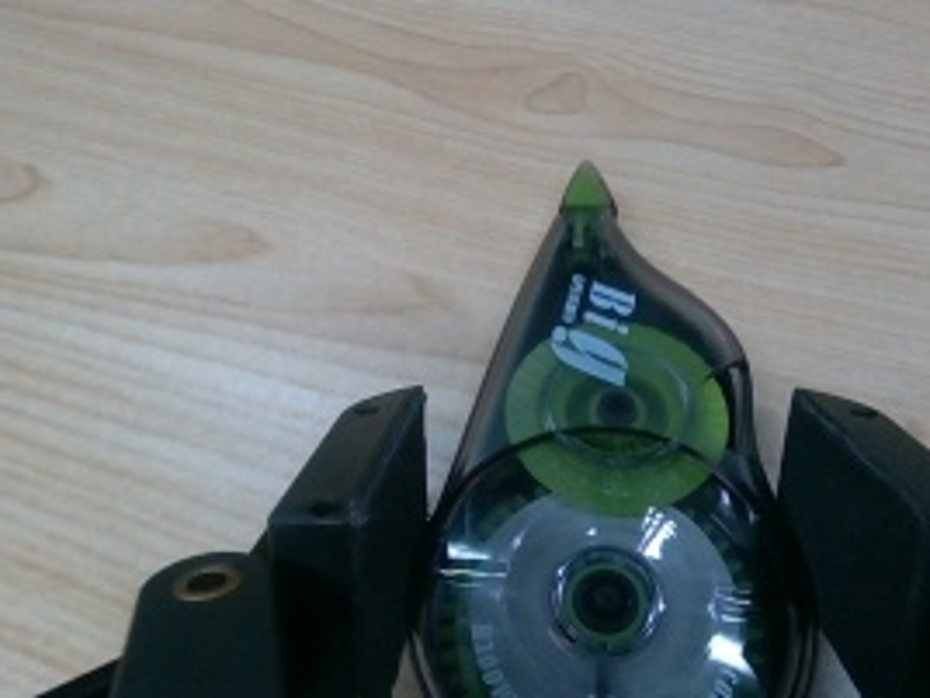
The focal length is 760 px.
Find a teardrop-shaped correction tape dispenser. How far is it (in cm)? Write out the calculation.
Location: (602, 536)
Edges: (460, 451), (792, 574)
Size in the image = sqrt((792 - 460)^2 + (574 - 451)^2) = 354 px
True size ≈ 3.9 cm
Distance from the camera = focal length * true size / size in the image = 760 * 3.9 / 354 = 8.4 cm
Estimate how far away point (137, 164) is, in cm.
14.9
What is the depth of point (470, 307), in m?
0.130
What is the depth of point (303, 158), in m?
0.149
